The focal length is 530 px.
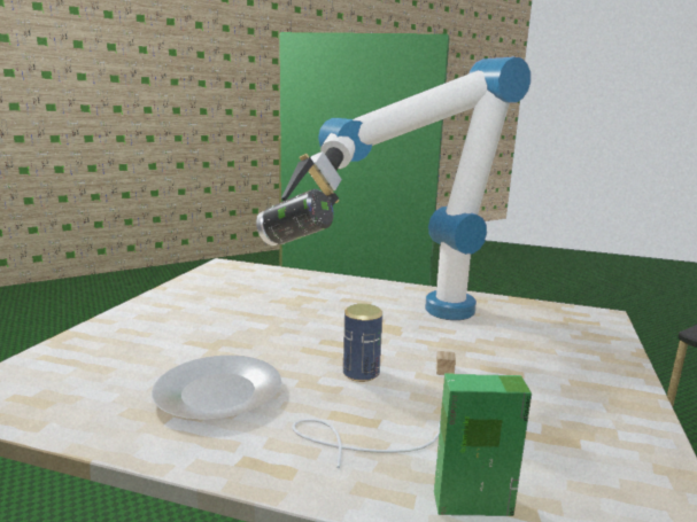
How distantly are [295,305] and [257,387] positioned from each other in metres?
0.379

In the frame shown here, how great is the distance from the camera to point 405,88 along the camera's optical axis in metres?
1.943

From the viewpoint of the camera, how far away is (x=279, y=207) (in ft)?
3.162

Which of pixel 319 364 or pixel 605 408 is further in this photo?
pixel 319 364

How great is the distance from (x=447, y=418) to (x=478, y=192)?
658mm

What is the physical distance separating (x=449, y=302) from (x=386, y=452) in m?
0.525

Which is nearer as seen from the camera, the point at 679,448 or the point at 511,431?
the point at 511,431

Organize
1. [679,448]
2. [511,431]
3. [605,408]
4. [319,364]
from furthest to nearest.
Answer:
1. [319,364]
2. [605,408]
3. [679,448]
4. [511,431]

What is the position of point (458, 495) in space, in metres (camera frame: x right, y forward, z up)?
(0.127, 0.604, -0.271)

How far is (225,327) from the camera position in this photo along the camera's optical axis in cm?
111.0

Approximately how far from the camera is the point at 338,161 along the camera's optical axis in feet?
3.655

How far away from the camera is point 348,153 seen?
1.137 metres

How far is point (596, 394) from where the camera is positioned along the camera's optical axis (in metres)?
0.883

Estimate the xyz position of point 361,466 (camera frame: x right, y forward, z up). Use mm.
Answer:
(17, 696, -271)

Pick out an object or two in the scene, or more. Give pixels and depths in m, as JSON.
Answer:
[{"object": "jar", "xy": [295, 218], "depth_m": 0.936}, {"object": "block", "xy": [446, 363], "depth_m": 0.927}, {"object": "plate", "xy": [216, 387], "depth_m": 0.873}, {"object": "can", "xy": [362, 342], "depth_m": 0.881}]

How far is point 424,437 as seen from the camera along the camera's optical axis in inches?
29.83

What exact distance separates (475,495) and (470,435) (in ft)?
0.267

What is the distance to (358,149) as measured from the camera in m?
1.167
